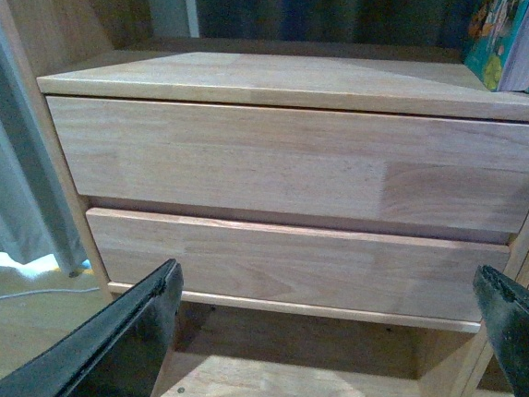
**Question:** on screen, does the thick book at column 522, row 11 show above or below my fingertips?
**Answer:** Above

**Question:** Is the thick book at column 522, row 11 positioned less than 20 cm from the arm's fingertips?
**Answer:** No

